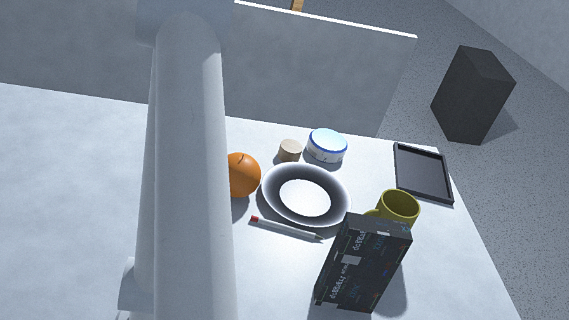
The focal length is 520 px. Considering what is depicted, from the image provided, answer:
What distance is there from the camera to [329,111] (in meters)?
1.59

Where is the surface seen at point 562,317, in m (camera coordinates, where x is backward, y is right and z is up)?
(-2.192, 1.171, -0.664)

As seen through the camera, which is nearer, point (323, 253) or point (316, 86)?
point (323, 253)

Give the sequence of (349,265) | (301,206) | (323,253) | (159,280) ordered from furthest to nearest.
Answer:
1. (301,206)
2. (323,253)
3. (349,265)
4. (159,280)

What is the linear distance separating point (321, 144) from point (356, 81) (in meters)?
0.51

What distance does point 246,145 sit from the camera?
42.48 inches

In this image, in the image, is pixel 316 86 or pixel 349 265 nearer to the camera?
pixel 349 265

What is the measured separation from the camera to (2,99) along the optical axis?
1010 mm

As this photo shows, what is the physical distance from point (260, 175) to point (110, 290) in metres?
0.32

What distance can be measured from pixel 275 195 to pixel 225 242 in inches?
25.83

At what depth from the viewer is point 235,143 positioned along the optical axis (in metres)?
1.08

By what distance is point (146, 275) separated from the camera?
587 mm

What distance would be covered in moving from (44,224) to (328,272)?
1.447ft

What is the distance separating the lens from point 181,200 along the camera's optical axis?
0.32 meters

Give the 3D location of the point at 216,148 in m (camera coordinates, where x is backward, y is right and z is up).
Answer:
(-0.343, -0.045, 0.008)

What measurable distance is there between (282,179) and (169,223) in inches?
27.67

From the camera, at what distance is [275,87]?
5.001 feet

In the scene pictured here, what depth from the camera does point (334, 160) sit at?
1.09m

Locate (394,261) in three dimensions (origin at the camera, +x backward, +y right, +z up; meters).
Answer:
(-0.742, 0.156, -0.144)

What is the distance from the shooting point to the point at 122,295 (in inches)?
23.72

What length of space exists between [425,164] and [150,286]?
0.76 metres

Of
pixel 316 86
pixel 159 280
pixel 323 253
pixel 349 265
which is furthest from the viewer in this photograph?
pixel 316 86

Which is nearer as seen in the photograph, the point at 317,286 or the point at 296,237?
the point at 317,286
